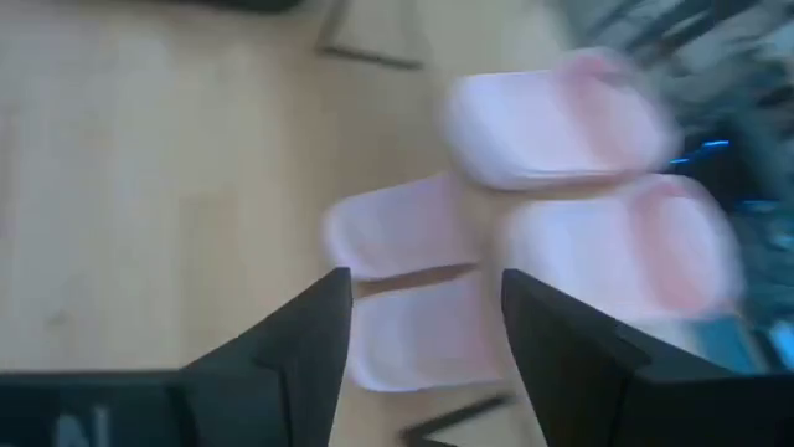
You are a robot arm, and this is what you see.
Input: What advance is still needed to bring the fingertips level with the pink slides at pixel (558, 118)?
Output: 19.6 centimeters.
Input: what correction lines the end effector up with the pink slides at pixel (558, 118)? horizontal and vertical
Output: Right: 10.4 centimeters, up: 2.5 centimeters.
